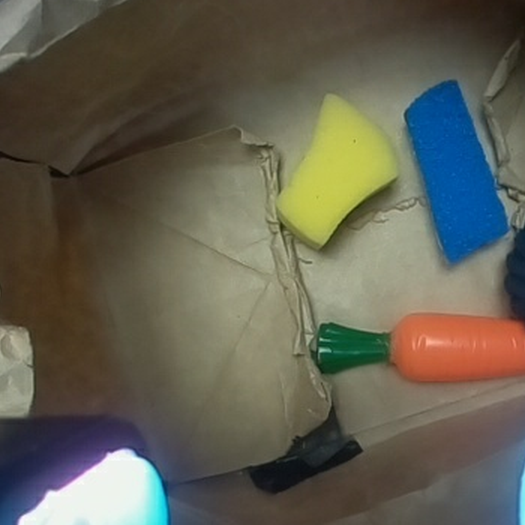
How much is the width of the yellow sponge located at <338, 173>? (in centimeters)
about 3 centimeters
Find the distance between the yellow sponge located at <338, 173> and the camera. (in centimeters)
about 20 centimeters
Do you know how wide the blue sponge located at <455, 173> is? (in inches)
about 1 inch
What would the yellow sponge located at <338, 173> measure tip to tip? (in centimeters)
about 6 centimeters
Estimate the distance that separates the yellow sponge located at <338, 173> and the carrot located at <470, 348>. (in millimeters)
about 89 millimeters
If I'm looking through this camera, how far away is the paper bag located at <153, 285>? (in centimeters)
about 23 centimeters
